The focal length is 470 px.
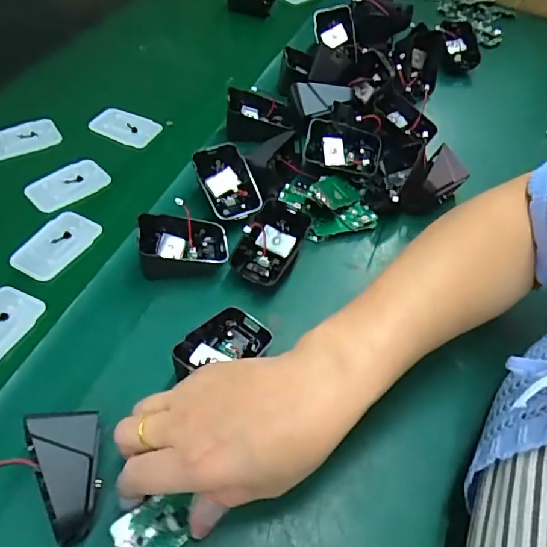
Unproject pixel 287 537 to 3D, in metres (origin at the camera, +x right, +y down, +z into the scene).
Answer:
(0.008, 0.152, 0.271)

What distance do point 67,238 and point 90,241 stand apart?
1.8 cm

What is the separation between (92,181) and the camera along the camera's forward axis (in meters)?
0.436

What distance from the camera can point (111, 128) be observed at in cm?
47.9

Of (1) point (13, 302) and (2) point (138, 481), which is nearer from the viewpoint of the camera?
(2) point (138, 481)

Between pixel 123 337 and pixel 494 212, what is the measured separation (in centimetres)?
27.5

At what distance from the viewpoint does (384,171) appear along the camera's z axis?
0.447 m

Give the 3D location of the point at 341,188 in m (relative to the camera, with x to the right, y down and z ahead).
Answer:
(0.062, -0.077, 0.426)

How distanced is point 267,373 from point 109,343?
0.514ft

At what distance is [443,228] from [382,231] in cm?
11.3

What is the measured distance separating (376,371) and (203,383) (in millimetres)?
91

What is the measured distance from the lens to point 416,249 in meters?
0.301

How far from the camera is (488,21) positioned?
2.268 ft

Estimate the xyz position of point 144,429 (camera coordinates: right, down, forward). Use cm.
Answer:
(-6.7, 8.1, 24.3)

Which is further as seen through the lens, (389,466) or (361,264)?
(361,264)

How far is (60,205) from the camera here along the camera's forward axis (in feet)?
1.363

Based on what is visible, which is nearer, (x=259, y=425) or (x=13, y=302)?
(x=259, y=425)

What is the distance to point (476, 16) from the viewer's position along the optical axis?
2.294 feet

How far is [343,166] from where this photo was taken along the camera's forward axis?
0.441 metres

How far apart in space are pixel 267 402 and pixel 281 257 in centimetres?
16.4

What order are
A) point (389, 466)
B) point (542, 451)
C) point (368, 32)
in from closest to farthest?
point (542, 451) → point (389, 466) → point (368, 32)

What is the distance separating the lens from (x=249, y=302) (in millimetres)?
372

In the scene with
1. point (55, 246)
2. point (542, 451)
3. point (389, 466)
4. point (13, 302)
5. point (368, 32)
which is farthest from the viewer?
point (368, 32)
